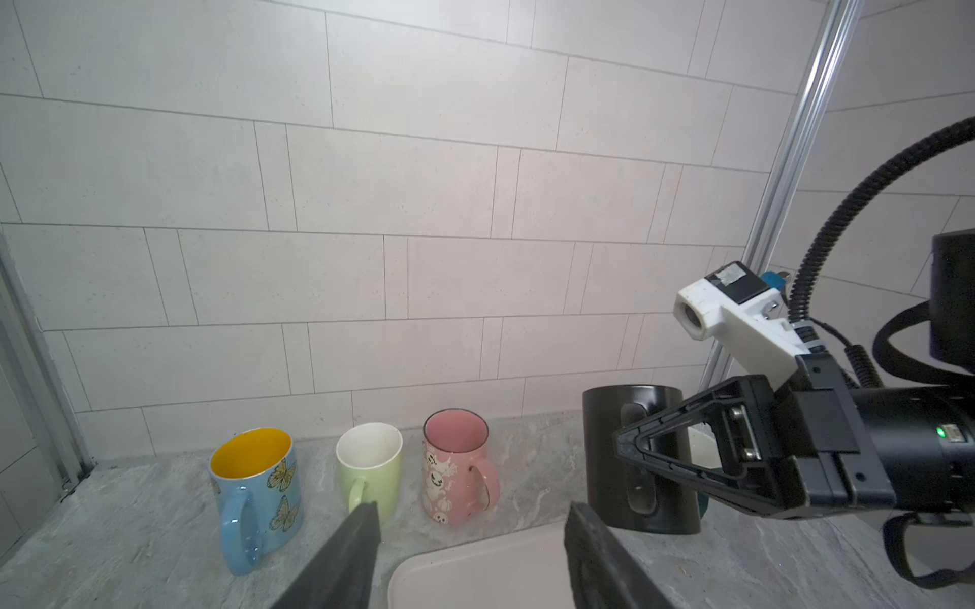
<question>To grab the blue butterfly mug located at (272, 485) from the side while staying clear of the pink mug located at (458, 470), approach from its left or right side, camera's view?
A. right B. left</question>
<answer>B.</answer>
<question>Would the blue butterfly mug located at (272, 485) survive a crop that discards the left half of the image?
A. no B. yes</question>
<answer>A.</answer>
